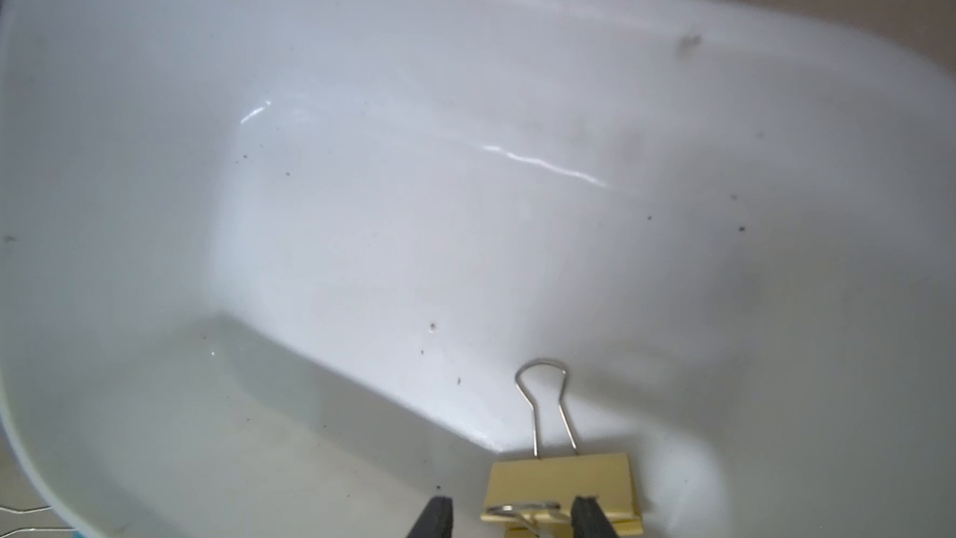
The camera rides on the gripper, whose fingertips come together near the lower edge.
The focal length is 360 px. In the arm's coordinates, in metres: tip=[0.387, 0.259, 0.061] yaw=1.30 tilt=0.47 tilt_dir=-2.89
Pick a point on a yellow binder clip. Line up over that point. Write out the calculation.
Yellow binder clip: pixel (534, 490)
Where the gripper would land: (540, 459)
Offset right in the image ≈ -0.001 m
Offset up in the image ≈ -0.008 m
Image right, in the arm's axes = (cos(yaw), sin(yaw)) = (cos(1.30), sin(1.30)) = (0.267, 0.964)
Image up, in the arm's axes = (-sin(yaw), cos(yaw)) = (-0.964, 0.267)
Move = offset right · image right + offset up · image up = -0.001 · (0.267, 0.964) + (-0.008) · (-0.964, 0.267) = (0.007, -0.003) m
New position = tip + move = (0.387, 0.259) + (0.007, -0.003) = (0.394, 0.256) m
Distance to move = √(0.007² + (-0.003)²) = 0.008 m
Lined up before moving (within 0.02 m)? 0.008 < 0.02, so yes
